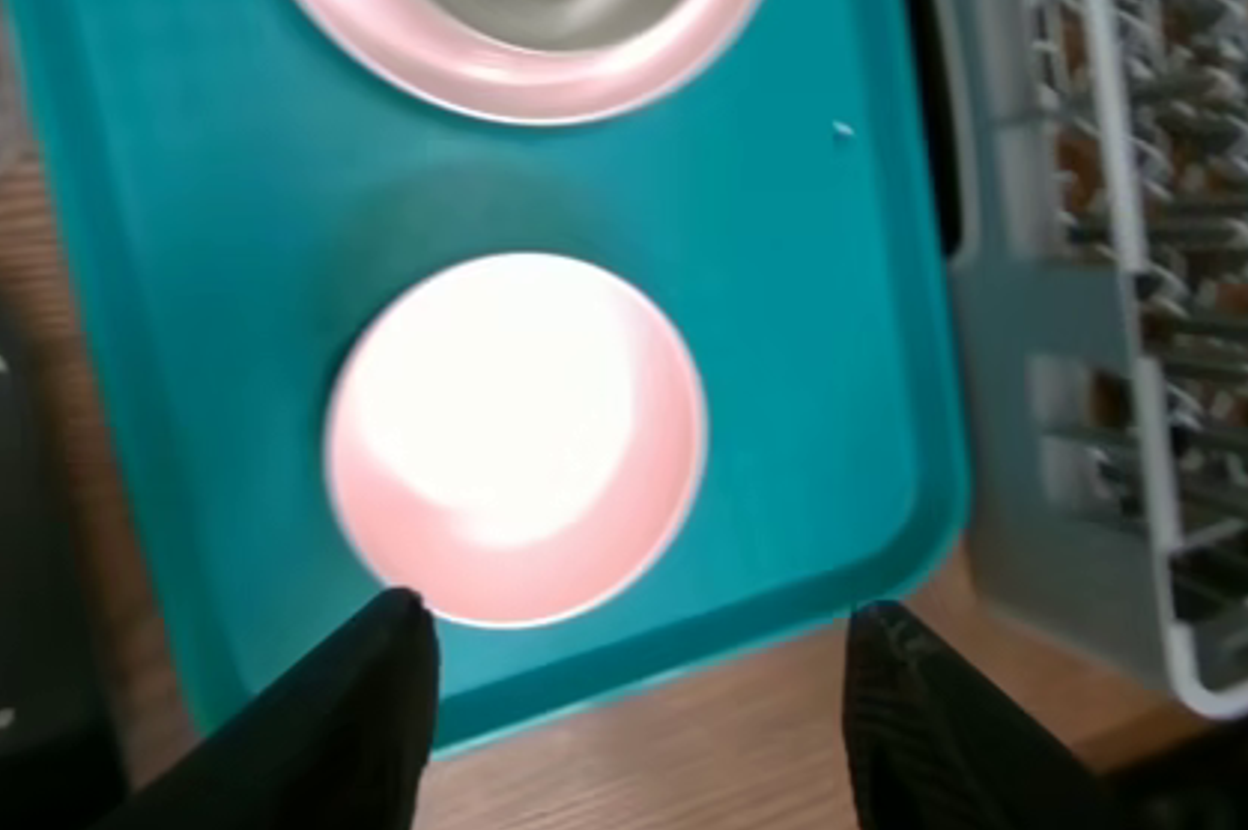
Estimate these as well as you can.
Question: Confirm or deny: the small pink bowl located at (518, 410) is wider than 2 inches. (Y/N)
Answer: Y.

